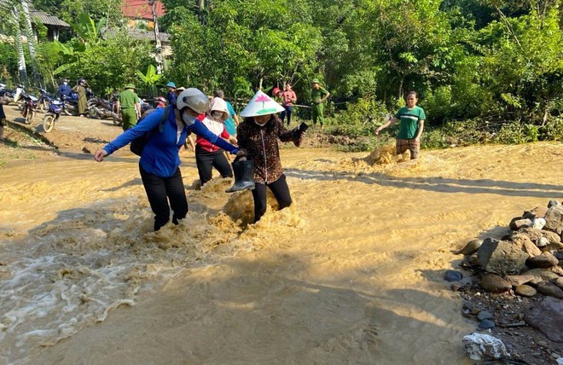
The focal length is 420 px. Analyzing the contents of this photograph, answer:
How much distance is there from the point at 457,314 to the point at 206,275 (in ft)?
8.02

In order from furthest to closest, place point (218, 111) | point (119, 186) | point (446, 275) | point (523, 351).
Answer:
point (119, 186) > point (218, 111) > point (446, 275) > point (523, 351)

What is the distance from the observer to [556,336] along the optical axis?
2902mm

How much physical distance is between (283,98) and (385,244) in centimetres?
963

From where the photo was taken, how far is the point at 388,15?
13742mm

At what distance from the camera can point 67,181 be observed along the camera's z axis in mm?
8734

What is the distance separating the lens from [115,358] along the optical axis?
10.2 feet

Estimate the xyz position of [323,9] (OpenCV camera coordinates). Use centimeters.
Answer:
(218, -891, 2159)

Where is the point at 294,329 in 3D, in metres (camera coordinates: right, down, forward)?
(0.11, 1.17, 3.33)

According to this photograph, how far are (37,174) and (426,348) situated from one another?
9.44 m

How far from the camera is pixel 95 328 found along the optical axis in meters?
3.57

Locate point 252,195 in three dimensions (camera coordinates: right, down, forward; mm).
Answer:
(-363, 168, 5316)

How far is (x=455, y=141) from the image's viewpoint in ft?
36.2

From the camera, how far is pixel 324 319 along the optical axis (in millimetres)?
3420

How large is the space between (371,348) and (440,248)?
188 cm

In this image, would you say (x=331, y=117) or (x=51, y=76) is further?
(x=51, y=76)

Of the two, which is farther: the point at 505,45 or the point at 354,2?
the point at 354,2

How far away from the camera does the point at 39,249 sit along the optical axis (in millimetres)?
5281

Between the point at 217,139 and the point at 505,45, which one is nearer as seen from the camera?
the point at 217,139

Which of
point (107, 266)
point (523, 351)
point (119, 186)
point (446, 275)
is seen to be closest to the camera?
point (523, 351)

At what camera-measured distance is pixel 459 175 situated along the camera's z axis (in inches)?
305

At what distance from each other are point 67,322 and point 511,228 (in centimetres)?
456

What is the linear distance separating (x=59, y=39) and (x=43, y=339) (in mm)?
38357
